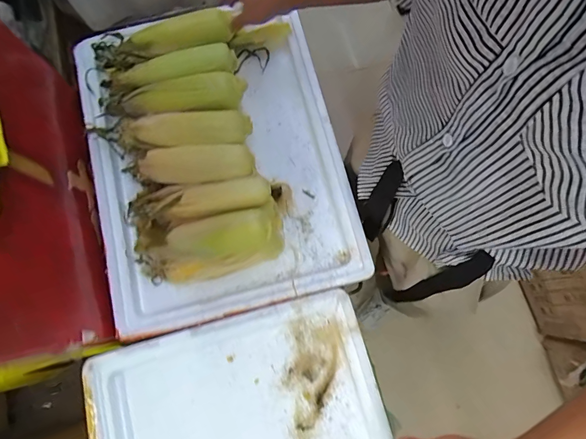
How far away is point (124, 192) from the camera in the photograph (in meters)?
0.67

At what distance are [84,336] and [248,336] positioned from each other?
243 millimetres

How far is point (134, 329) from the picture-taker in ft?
2.05

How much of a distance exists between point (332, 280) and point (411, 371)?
907 mm

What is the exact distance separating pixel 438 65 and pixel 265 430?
581 mm

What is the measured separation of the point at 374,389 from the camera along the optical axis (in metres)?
0.59

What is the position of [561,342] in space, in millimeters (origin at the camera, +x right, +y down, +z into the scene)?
(857, 391, 1184)

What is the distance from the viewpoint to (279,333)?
0.63 meters

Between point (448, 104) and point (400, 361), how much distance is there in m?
1.20

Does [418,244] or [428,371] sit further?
[428,371]

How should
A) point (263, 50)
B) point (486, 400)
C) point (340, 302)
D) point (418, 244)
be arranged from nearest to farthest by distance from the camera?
1. point (418, 244)
2. point (340, 302)
3. point (263, 50)
4. point (486, 400)

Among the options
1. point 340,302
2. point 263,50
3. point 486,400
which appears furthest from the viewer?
point 486,400

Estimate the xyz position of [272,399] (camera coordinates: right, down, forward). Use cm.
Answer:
(-3.3, 29.4, 60.8)

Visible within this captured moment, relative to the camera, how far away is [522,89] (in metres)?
0.26

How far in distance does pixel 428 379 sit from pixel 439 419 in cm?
12.9

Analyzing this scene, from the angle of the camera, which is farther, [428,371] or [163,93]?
[428,371]

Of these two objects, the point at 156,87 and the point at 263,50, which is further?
the point at 263,50

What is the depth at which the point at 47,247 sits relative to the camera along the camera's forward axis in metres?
0.54

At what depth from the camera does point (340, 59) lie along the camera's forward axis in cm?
137.5

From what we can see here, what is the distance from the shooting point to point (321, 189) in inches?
27.12

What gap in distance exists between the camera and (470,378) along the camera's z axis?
4.306 ft

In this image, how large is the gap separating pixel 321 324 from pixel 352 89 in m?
1.10

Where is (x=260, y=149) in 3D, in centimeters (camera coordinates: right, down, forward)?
(-6.3, -13.6, 71.9)
